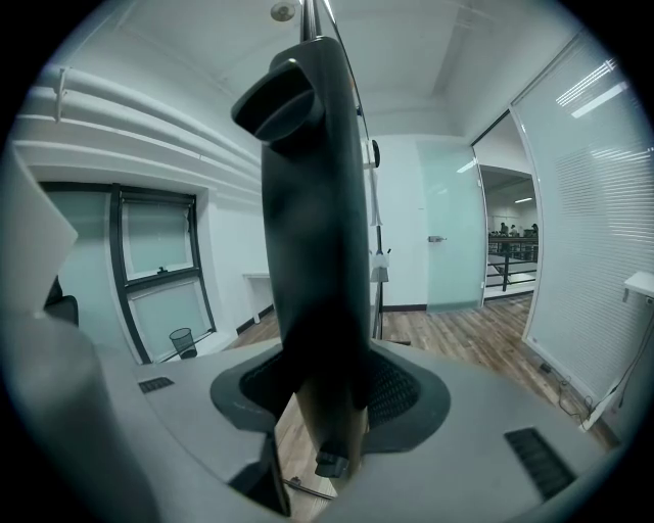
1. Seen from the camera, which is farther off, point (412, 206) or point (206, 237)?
point (412, 206)
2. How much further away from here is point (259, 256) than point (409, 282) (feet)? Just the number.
1.1
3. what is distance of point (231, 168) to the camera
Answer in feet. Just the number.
5.0
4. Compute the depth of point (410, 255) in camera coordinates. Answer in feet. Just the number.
6.2
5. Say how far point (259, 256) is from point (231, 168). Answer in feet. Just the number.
4.3
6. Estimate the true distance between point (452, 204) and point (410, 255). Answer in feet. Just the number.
2.9
